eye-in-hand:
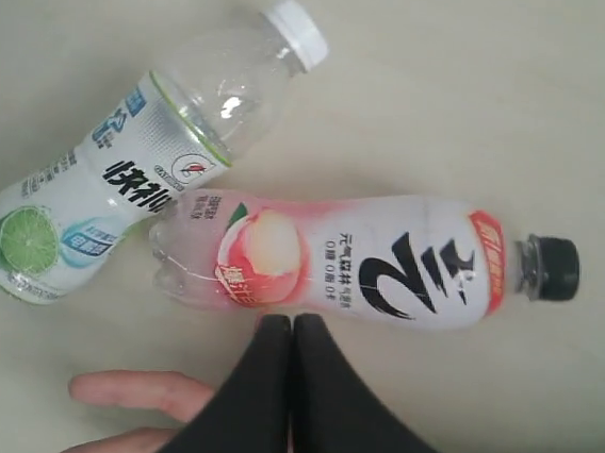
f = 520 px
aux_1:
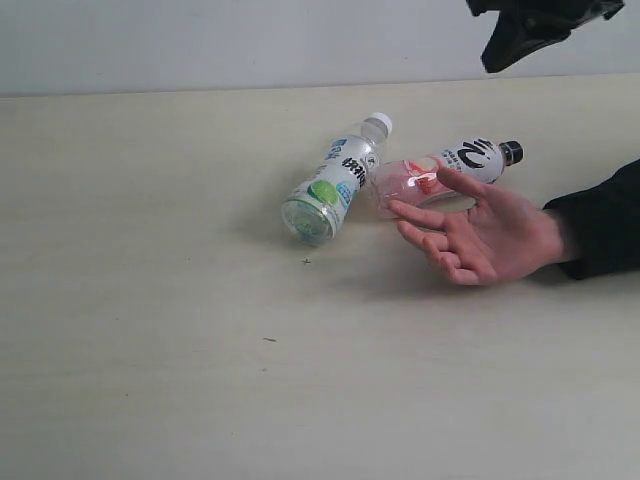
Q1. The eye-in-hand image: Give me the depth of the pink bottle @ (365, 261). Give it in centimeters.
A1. Approx. 24.6 centimetres.

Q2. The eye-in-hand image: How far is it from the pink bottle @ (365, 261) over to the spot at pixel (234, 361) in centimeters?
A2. Approx. 12.0 centimetres.

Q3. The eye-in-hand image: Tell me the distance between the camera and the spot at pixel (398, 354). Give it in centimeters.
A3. Approx. 30.1 centimetres.

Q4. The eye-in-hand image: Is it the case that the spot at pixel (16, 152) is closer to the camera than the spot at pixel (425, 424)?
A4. No.

